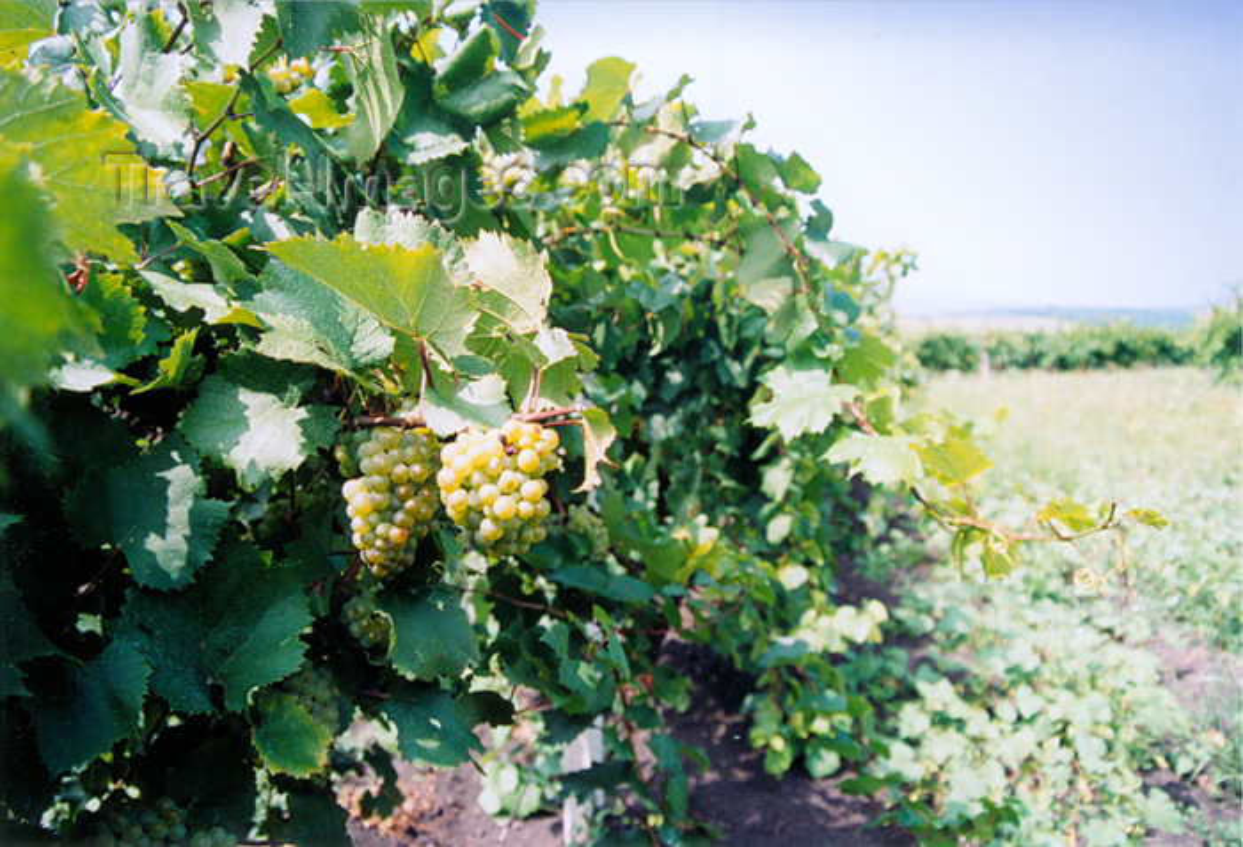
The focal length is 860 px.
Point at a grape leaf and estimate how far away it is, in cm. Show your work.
Location: (389, 286)
Opposite edges: (272, 244), (473, 325)
Size in pixels = √((473 − 272)² + (325 − 244)²) = 217 px
Physical size ≈ 13.5 cm
Distance from the camera = focal length × physical size / size in pixels = 860 × 13.5 / 217 = 53.5 cm
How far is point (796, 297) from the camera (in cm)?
113.9
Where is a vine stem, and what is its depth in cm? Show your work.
Location: (741, 187)
Opposite edges: (609, 121), (810, 279)
Size in pixels = √((810 − 609)² + (279 − 121)²) = 256 px
Physical size ≈ 33.4 cm
Distance from the camera = focal length × physical size / size in pixels = 860 × 33.4 / 256 = 112.2 cm
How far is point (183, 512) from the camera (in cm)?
57.0
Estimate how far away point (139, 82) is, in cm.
66.8
